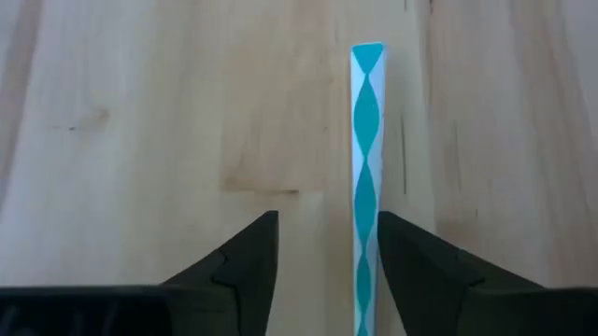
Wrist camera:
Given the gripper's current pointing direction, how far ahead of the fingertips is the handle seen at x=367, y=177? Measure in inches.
approximately 0.5 in
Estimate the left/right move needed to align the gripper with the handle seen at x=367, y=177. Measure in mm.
right: 16 mm
